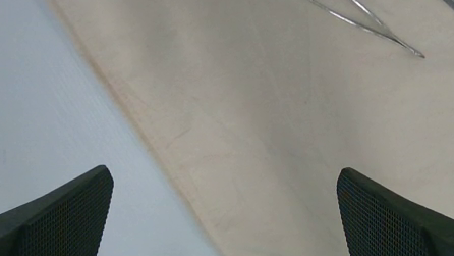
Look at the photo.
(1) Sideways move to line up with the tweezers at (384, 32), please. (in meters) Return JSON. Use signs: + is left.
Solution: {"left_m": -0.111}
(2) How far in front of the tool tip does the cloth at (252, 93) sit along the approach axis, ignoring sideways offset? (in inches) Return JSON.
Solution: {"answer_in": 4.9}
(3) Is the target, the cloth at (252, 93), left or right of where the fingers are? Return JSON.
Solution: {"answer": "right"}
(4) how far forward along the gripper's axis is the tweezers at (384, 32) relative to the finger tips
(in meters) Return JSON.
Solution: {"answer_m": 0.146}
